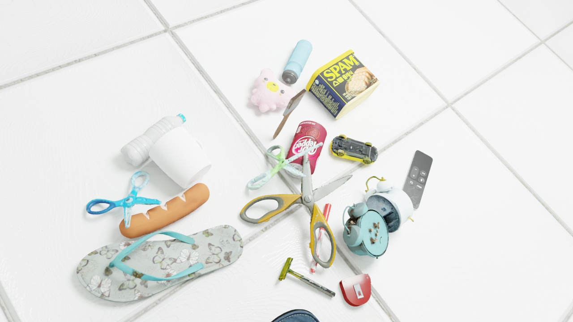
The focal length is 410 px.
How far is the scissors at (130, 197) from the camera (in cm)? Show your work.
Edge pixels: (88, 213), (149, 174)
True size across the line of sight ≈ 12.4 cm
Size in pixels = √((149 - 88)² + (213 - 174)²) = 72 px
Distance from the camera = focal length × true size / size in pixels = 410 × 12.4 / 72 = 70.6 cm
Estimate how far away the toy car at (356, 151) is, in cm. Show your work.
Edge pixels: (331, 143), (377, 156)
True size across the line of sight ≈ 10.4 cm
Size in pixels = √((377 - 331)² + (156 - 143)²) = 48 px
Distance from the camera = focal length × true size / size in pixels = 410 × 10.4 / 48 = 88.8 cm
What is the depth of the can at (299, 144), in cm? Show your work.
Edge pixels: (315, 122), (298, 169)
True size across the line of sight ≈ 10.3 cm
Size in pixels = √((315 - 298)² + (169 - 122)²) = 50 px
Distance from the camera = focal length × true size / size in pixels = 410 × 10.3 / 50 = 84.5 cm
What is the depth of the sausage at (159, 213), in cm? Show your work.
Edge pixels: (121, 234), (209, 190)
True size across the line of sight ≈ 17.2 cm
Size in pixels = √((209 - 121)² + (234 - 190)²) = 98 px
Distance from the camera = focal length × true size / size in pixels = 410 × 17.2 / 98 = 72.0 cm
